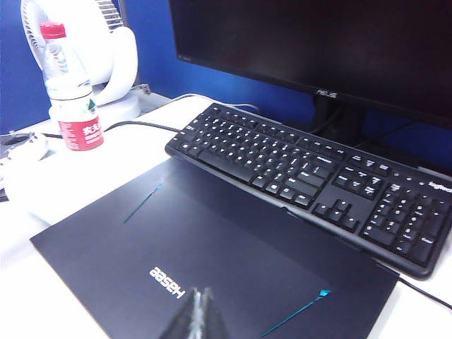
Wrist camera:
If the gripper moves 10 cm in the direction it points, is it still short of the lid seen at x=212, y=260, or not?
Yes.
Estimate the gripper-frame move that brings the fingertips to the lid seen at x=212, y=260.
Left 1.5 cm; down 19.0 cm; forward 18.6 cm.
